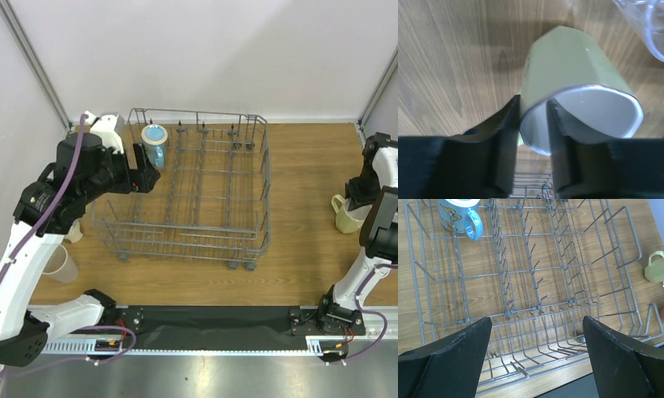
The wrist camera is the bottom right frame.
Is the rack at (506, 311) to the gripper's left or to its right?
left

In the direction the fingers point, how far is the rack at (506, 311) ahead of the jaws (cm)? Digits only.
18.7

